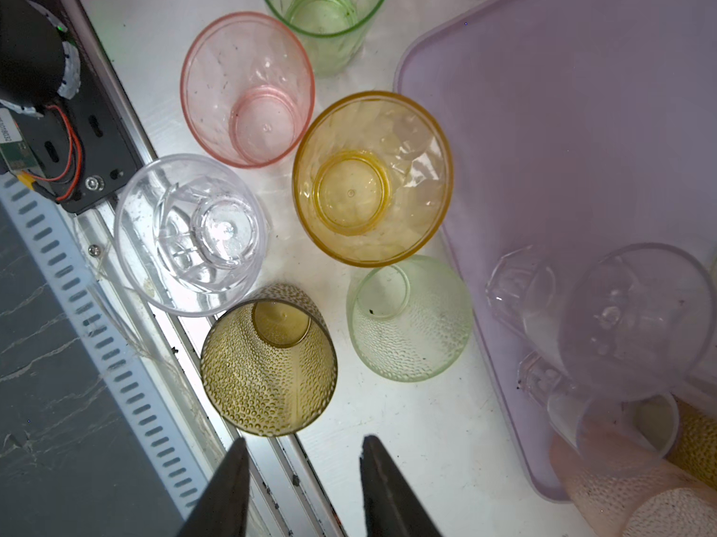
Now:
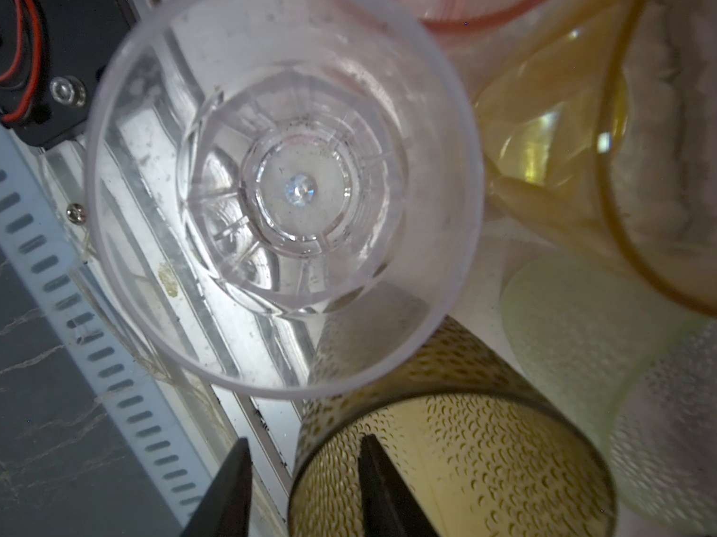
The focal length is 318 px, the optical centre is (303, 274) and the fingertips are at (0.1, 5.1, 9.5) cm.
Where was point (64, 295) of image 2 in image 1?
[82, 303]
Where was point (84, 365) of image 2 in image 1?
[92, 351]
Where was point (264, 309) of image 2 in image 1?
[202, 290]
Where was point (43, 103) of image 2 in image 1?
[79, 189]
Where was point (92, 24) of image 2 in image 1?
[109, 149]
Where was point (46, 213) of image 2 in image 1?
[75, 252]
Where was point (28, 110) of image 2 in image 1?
[71, 194]
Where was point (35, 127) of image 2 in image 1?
[73, 202]
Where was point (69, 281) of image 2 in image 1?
[86, 293]
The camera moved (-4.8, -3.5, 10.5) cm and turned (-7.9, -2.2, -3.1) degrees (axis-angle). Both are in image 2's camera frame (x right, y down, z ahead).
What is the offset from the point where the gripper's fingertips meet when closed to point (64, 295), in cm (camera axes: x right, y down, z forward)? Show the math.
Match in image 1: (82, 303)
Lens distortion: small
With the camera's turn undone = (82, 303) rotated by (7.9, 2.2, 3.1) degrees = (100, 248)
Shift in y = 248 - 295 = -47 px
Pixels from centre = 248 - 274 = -26 px
Depth = (focal length * move down - pixels from centre * move ahead) / shift = (318 * (-3.5) - (-26) * 10.5) / (-47) = (-1113 - (-273)) / (-47) = -840 / (-47) = 17.9 cm
Right of the camera = (x - centre x) * depth / focal length = (64 - 303) * 17.9 / 318 = -13.5 cm
Down from the camera = (y - centre y) * depth / focal length = (295 - 274) * 17.9 / 318 = 1.2 cm
Offset = (right, down, depth) - fingertips = (-13.5, 1.2, 17.9) - (0.1, 5.1, 9.5) = (-13.6, -3.9, 8.4) cm
Between the fingers? no
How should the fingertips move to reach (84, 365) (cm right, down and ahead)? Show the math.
Match in image 1: (92, 351)
Lens distortion: small
With the camera's turn undone = (92, 351) rotated by (7.9, 2.2, 3.1) degrees = (111, 294)
Shift in y = 294 - 365 = -71 px
Pixels from centre = 294 - 274 = 20 px
Depth = (focal length * move down - pixels from centre * move ahead) / shift = (318 * (-3.5) - 20 * 10.5) / (-71) = (-1113 - 210) / (-71) = -1323 / (-71) = 18.6 cm
Right of the camera: about -12.8 cm
Down from the camera: about 5.0 cm
Offset = (right, down, depth) - fingertips = (-12.8, 5.0, 18.6) - (0.1, 5.1, 9.5) = (-12.9, -0.1, 9.1) cm
Between the fingers? no
